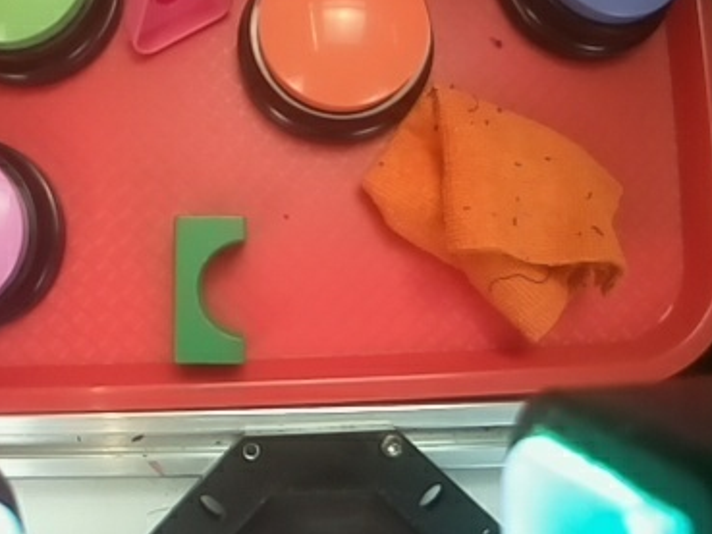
From where this photo was taken, how far away is the spot at pixel (400, 344) (m)?
0.293 m.
what depth is the spot at pixel (51, 66) at
Measure in m.
0.261 m.
How far back from the lens is the spot at pixel (356, 482) (m)?
0.266 m.
How far does the spot at pixel (240, 232) lie from the point of view of this shot (m)?
0.253 m.
Checking: how far is the spot at pixel (110, 276) from my camera right now (m)?
0.272 m.
Check whether the distance from the camera to the spot at pixel (261, 172) exceeds 0.6 m.
No.
Please compute the straight-line distance between the spot at pixel (110, 276) and the spot at pixel (400, 344). Measure in m.
0.133 m.
please estimate depth for the spot at pixel (328, 95)
Measure in m.
0.260 m.
